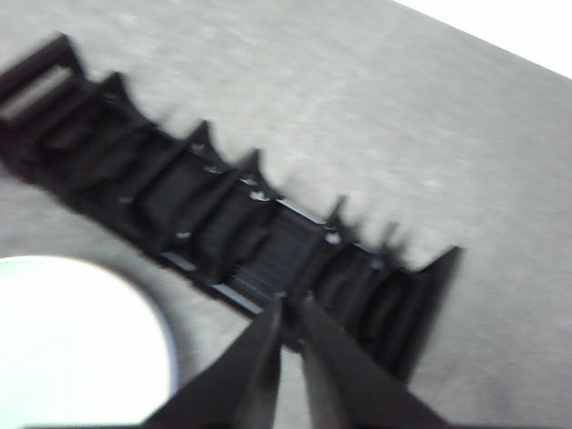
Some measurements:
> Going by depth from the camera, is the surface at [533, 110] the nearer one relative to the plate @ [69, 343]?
No
